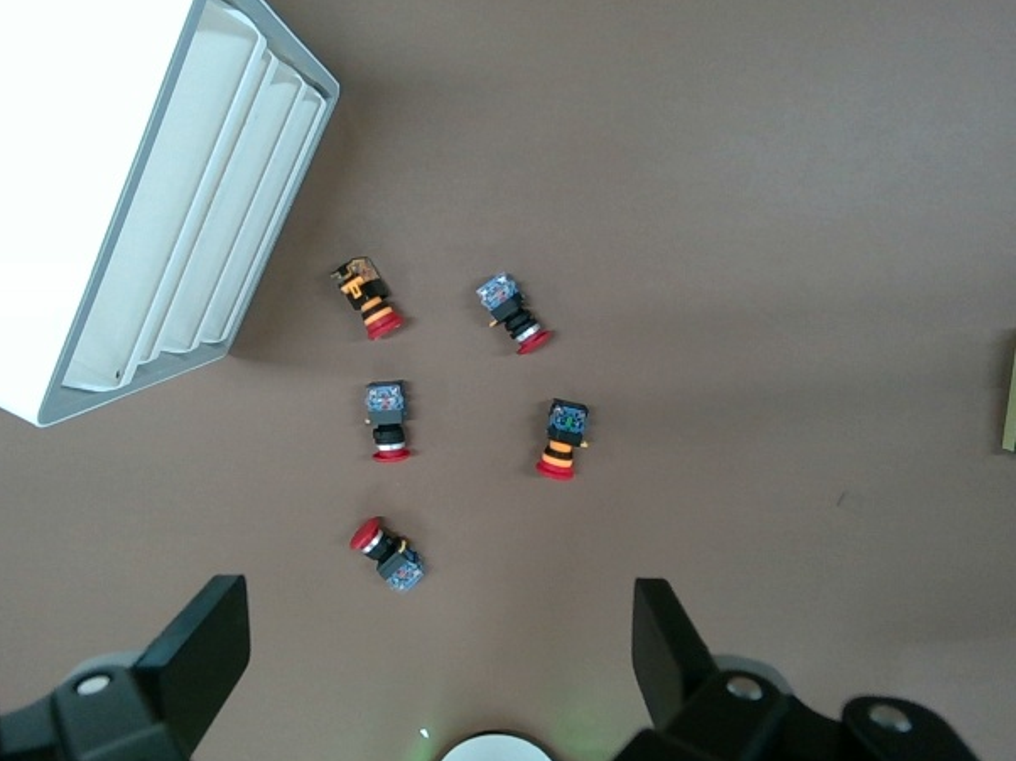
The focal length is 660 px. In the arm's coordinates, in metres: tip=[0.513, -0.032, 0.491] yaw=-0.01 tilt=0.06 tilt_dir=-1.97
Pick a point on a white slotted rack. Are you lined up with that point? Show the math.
White slotted rack: at (191, 191)
Where the gripper would land: (482, 360)
Error right in the image ≈ -0.183 m
Error up in the image ≈ 0.143 m
Image right, in the arm's axes = (cos(yaw), sin(yaw)) = (cos(-0.01), sin(-0.01)) = (1.000, -0.010)
Image up, in the arm's axes = (-sin(yaw), cos(yaw)) = (0.010, 1.000)
Move = error right · image right + error up · image up = -0.183 · (1.000, -0.010) + 0.143 · (0.010, 1.000) = (-0.182, 0.145) m
Target = tip + move = (0.513, -0.032) + (-0.182, 0.145) = (0.331, 0.113) m
Distance to move = √((-0.182)² + 0.145²) = 0.233 m
Lined up (within 0.02 m)? 0.233 ≥ 0.02, so no
